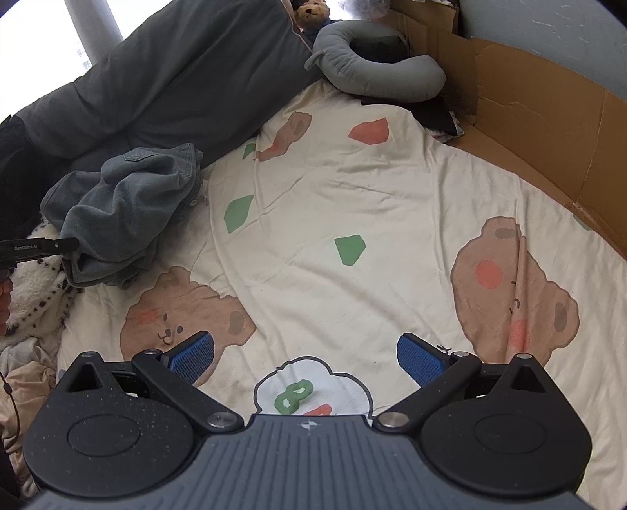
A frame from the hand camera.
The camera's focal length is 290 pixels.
nearer to lens (the bear-printed sheet @ x=352, y=196 / the surface at x=300, y=158)	The bear-printed sheet @ x=352, y=196
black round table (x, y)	No black round table visible
sensor-to-grey curved cushion distance	47.1 cm
